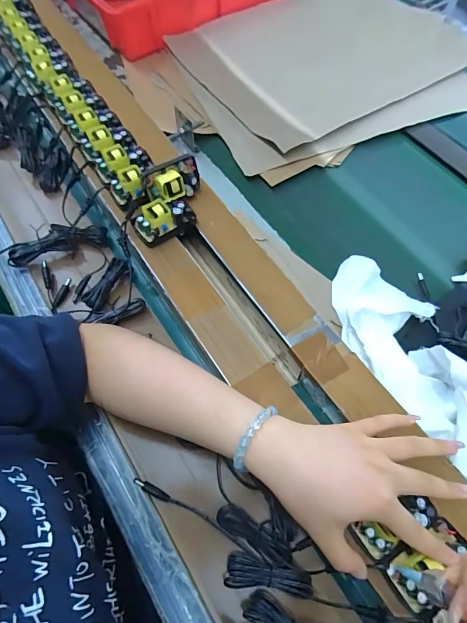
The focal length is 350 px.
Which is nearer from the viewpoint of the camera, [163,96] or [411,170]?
[411,170]

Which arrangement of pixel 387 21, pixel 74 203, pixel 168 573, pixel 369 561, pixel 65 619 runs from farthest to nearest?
pixel 387 21
pixel 74 203
pixel 168 573
pixel 369 561
pixel 65 619

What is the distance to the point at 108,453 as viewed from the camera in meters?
0.34

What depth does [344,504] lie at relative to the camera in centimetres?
22.6

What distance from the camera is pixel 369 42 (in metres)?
0.82

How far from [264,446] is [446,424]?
20.4 cm

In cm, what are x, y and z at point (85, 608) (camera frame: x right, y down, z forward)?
(-11.0, 22.2, 23.7)

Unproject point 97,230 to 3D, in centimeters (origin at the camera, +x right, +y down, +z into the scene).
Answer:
(-17.5, -9.9, 46.8)

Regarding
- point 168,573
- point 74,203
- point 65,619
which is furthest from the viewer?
point 74,203

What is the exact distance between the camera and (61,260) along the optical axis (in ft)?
1.56

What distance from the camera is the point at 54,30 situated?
639 millimetres

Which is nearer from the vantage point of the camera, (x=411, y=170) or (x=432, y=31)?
(x=411, y=170)

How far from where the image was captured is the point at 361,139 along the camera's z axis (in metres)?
0.59

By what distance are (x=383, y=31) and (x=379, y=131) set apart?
13.97 inches

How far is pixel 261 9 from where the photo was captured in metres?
0.78

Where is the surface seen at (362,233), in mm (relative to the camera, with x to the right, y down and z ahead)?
(187, -107, 513)

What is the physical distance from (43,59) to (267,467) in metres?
0.63

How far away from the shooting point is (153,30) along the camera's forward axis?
682 mm

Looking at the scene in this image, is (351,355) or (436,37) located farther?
(436,37)

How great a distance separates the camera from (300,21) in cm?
79.5

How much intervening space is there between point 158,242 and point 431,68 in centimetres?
78.9

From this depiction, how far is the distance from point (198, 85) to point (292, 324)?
0.51 m

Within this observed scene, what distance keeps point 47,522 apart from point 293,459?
0.604ft
